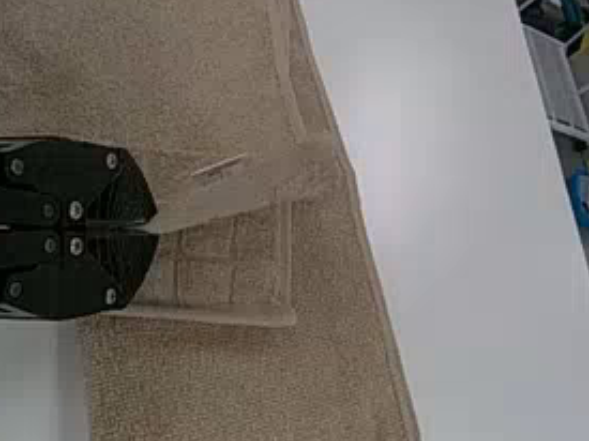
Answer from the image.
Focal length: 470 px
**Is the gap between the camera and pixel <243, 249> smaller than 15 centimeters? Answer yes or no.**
no

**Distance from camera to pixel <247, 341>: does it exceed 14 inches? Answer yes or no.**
no

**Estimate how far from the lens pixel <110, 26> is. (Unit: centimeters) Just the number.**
27.2

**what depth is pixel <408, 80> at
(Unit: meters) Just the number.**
0.385

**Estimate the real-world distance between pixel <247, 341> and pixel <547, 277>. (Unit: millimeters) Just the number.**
267

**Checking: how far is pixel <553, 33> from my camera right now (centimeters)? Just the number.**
238.5

